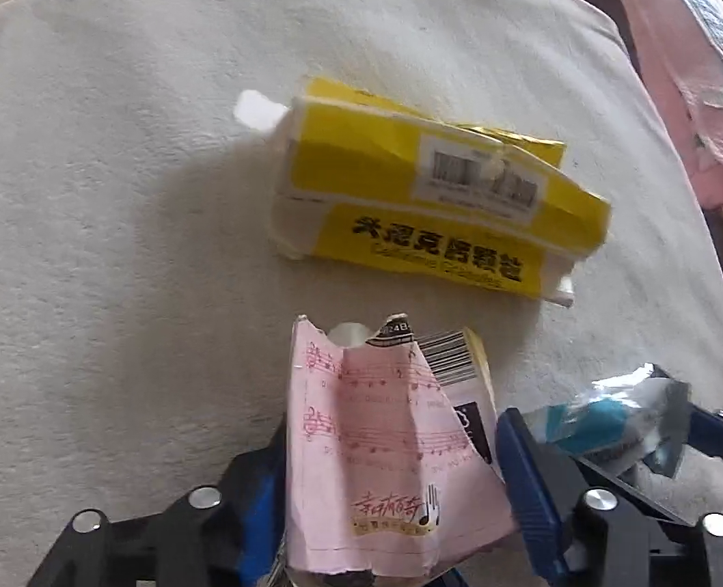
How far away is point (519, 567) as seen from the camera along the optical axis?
5.25 inches

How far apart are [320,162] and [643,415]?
136 mm

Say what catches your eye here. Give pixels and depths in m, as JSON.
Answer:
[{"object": "pink wrapper", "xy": [389, 455], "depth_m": 0.094}]

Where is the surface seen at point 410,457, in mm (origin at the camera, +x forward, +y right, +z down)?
(93, 11, 39)

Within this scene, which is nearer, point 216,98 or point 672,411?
point 672,411

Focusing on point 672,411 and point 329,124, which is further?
point 672,411

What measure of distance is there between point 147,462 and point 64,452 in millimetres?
32

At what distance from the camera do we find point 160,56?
0.497 ft

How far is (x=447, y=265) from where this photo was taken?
14.3 cm

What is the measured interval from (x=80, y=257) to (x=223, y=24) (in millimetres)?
125

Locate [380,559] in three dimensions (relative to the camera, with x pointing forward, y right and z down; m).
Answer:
(0.085, 0.003, 0.063)

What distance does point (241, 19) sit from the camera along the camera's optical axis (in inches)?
6.58

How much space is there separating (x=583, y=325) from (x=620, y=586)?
14.3 centimetres

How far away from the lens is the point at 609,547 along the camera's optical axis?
0.054m

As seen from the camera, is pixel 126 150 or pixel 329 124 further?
pixel 126 150

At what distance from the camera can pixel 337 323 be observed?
14.3 centimetres

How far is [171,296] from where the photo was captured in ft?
0.428

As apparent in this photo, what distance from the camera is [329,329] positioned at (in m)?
0.141
